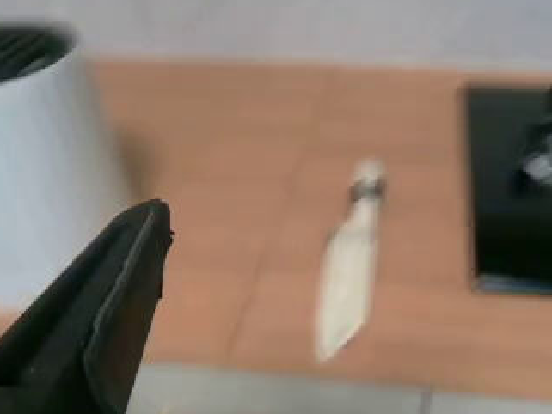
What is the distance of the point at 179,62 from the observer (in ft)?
2.932

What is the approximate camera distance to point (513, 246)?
0.517 m

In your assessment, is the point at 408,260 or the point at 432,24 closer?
the point at 408,260

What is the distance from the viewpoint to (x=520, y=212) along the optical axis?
552mm

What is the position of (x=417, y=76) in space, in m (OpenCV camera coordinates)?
(0.205, -0.190, 0.806)

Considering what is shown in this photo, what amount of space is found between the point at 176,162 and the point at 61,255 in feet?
0.700

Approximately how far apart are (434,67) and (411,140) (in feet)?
0.676

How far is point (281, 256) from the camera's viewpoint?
21.16 inches

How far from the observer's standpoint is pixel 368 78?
0.812 m

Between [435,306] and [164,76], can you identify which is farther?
[164,76]

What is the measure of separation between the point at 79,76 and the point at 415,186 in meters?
0.344

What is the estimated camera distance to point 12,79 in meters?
0.411

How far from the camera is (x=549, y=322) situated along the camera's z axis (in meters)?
0.448

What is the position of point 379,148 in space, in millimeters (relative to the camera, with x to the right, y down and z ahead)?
(124, -70, 664)

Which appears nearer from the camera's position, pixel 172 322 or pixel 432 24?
pixel 172 322

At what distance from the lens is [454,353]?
43.8cm

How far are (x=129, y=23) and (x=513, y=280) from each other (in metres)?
0.800

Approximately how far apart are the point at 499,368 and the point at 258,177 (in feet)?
1.096

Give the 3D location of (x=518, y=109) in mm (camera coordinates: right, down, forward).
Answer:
(316, -129, 705)

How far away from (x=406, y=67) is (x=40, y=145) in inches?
22.01

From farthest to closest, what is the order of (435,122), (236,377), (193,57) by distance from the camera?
(193,57)
(435,122)
(236,377)

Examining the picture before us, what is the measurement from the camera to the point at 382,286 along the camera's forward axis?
0.496 m

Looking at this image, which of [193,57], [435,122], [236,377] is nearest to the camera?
[236,377]
